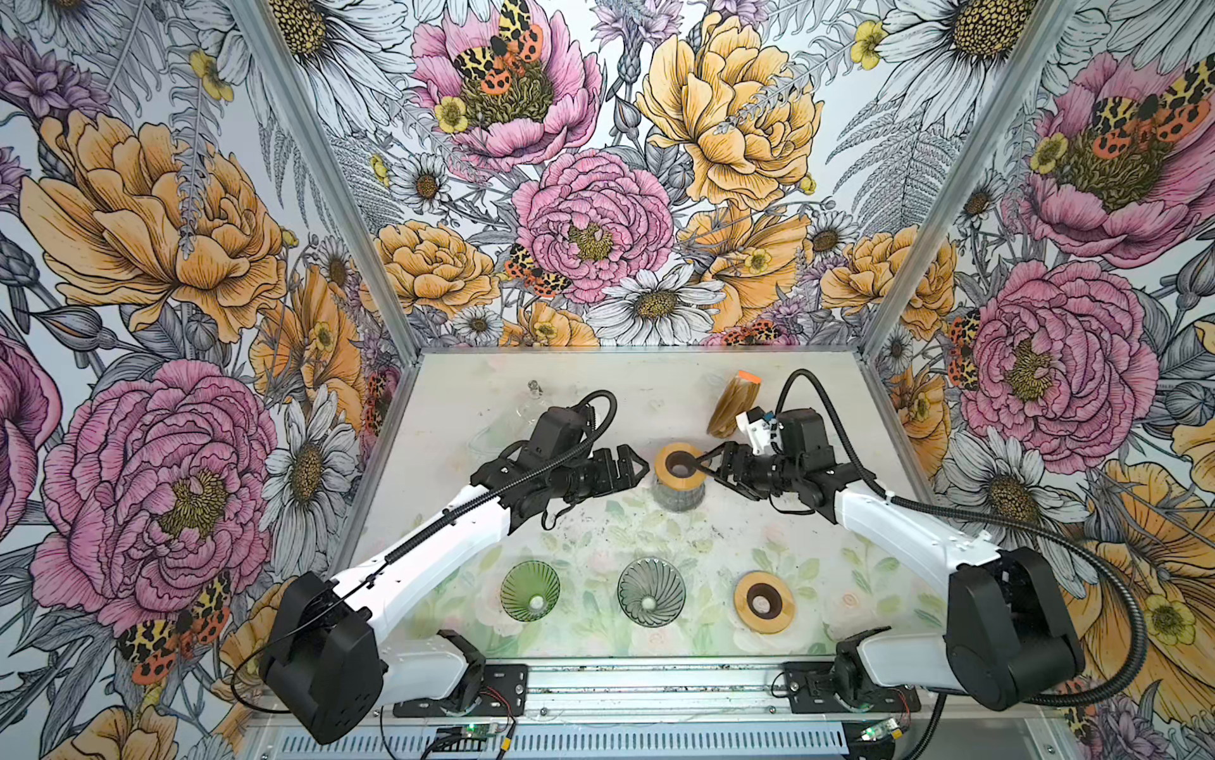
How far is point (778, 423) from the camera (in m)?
0.723
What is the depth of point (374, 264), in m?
1.060
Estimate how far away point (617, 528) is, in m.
0.932
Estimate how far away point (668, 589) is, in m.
0.806
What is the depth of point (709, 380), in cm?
119.2
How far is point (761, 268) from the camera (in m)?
1.107
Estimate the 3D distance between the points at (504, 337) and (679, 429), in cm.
52.2
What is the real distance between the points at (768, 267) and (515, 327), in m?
0.635
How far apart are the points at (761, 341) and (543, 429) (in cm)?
83.7
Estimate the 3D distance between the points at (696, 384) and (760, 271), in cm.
30.3
